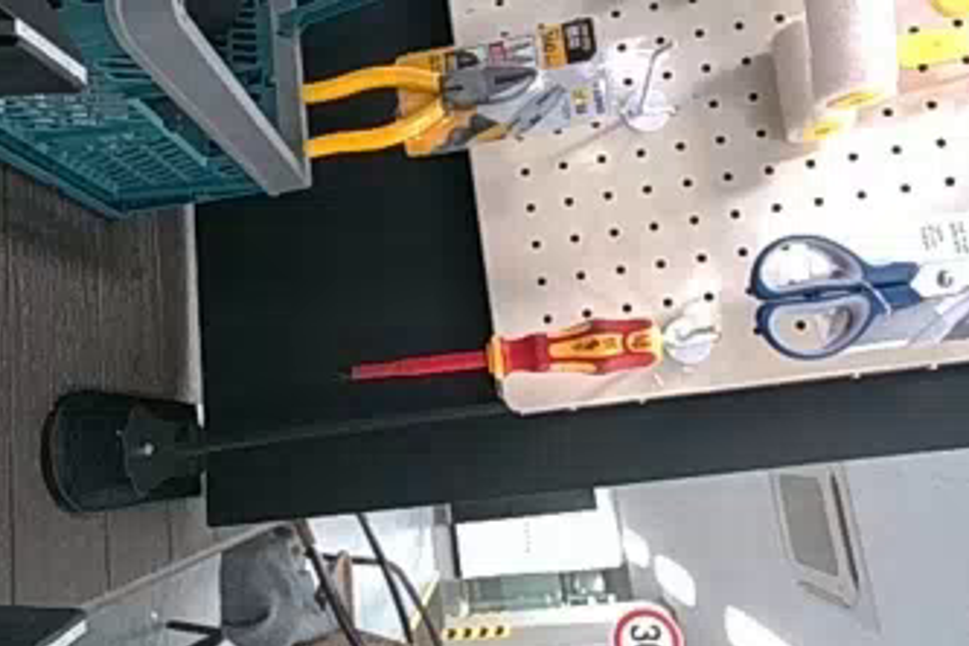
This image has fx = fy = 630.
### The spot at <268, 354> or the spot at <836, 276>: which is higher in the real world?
It's the spot at <836, 276>.

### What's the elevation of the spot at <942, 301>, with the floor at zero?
Its height is 0.524 m.

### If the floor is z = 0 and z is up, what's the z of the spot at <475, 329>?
It's 0.252 m up.

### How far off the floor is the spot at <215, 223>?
It's 0.031 m up.

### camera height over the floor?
It's 0.272 m up.

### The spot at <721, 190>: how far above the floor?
Its height is 0.446 m.

